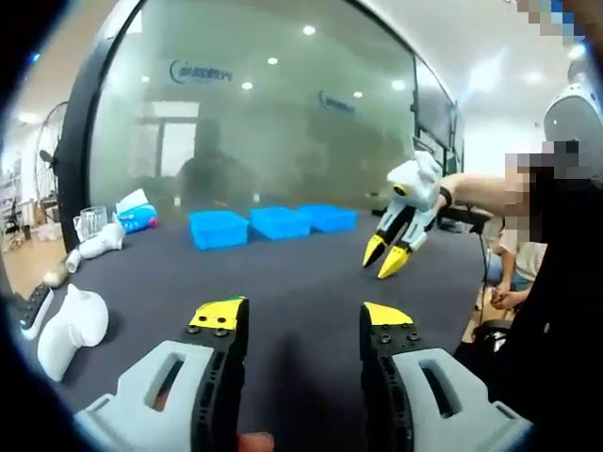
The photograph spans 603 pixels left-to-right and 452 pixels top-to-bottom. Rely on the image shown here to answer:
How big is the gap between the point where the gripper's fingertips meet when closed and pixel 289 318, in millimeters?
120

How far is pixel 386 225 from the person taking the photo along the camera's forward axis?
33.9 centimetres

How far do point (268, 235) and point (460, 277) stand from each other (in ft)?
1.482

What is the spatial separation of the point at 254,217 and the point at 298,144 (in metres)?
0.404

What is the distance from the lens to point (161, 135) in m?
0.486

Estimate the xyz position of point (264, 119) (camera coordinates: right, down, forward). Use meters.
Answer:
(-0.167, -0.394, 0.681)

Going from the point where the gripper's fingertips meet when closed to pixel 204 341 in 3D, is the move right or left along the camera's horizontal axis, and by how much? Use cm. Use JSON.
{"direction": "left", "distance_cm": 3.9}

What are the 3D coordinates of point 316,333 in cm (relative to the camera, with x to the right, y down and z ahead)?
(0.9, 12.2, 19.3)

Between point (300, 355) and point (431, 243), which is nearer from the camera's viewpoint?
point (300, 355)

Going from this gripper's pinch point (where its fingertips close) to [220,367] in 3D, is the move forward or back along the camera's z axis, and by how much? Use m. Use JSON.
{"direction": "back", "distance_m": 0.073}

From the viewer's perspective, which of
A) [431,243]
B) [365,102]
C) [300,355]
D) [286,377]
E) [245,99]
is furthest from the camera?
[365,102]

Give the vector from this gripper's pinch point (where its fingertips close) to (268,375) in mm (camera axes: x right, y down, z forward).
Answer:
(-32, 81, 7)

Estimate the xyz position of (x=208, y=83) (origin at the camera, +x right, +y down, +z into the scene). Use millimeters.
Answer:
(-363, -506, 532)

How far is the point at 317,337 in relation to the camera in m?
0.187

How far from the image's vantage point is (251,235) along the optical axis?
1.712 feet

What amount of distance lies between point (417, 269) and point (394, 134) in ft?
3.531

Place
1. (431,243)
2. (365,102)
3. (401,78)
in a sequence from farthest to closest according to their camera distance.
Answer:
(401,78), (365,102), (431,243)

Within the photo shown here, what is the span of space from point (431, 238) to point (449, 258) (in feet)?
0.734

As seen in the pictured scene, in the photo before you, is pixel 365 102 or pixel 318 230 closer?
pixel 318 230

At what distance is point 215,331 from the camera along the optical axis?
0.232 feet

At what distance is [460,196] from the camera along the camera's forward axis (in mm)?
308

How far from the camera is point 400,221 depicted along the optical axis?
0.341m

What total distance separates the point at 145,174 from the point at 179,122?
0.208 m

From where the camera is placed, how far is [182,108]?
1.657ft

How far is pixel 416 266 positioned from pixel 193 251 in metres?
0.489

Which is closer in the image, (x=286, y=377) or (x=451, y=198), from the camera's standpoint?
(x=286, y=377)

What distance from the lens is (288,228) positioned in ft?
1.615
